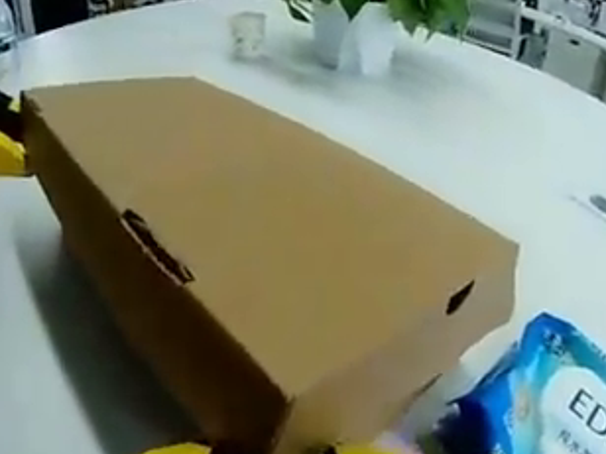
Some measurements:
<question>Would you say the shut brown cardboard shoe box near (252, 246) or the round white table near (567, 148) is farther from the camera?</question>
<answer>The round white table.</answer>
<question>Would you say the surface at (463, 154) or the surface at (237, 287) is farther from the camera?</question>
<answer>The surface at (463, 154).</answer>
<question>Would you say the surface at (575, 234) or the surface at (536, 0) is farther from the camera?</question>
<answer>The surface at (536, 0).</answer>
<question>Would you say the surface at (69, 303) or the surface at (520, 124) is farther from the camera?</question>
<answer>The surface at (520, 124).</answer>
